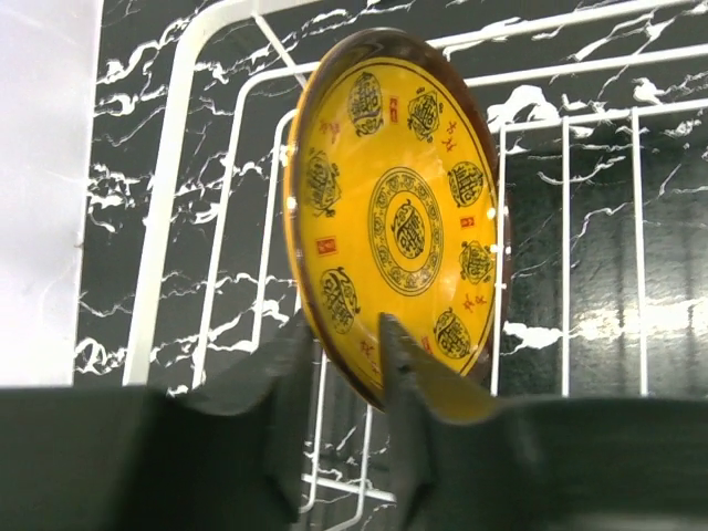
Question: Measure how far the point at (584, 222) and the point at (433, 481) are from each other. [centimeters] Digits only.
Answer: 19.5

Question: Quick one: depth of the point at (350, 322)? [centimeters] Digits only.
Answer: 15.1

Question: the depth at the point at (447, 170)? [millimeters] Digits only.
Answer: 201

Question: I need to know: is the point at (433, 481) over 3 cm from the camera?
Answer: Yes.

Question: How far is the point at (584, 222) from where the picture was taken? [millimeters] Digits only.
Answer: 219

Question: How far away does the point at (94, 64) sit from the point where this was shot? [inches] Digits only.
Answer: 15.8

